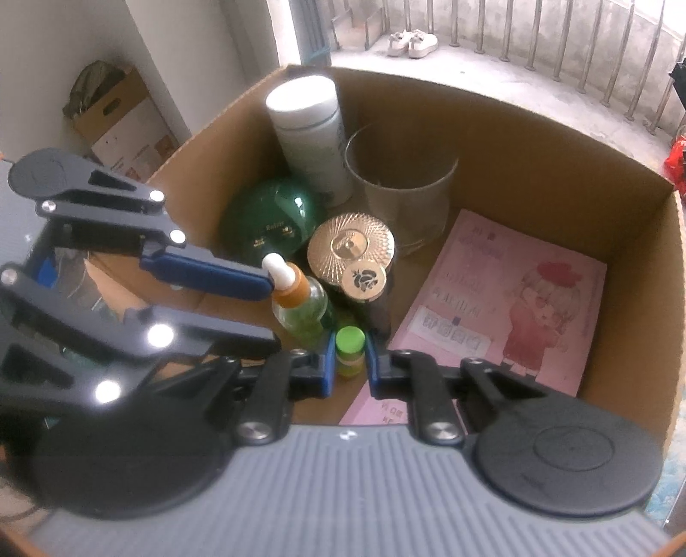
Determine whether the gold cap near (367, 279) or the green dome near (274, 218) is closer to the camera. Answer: The gold cap
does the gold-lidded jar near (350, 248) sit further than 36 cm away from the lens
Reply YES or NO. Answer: NO
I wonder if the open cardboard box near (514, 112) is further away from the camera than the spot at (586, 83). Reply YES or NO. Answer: NO
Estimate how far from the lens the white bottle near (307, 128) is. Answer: 20.9 cm
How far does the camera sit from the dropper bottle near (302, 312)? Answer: 17.6 cm
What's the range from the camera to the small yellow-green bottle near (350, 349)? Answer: 13.2 cm
